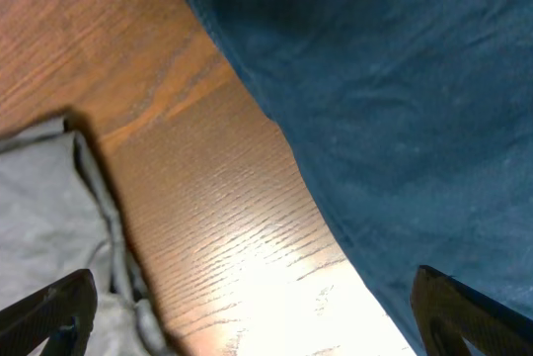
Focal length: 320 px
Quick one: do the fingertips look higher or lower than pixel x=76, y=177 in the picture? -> lower
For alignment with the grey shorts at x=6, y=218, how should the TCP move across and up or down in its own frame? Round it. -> left by 21 cm, down by 8 cm
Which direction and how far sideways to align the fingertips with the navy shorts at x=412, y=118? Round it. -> right by 11 cm
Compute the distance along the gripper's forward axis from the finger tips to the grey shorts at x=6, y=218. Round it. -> 16 cm
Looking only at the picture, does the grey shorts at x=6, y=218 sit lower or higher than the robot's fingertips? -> higher
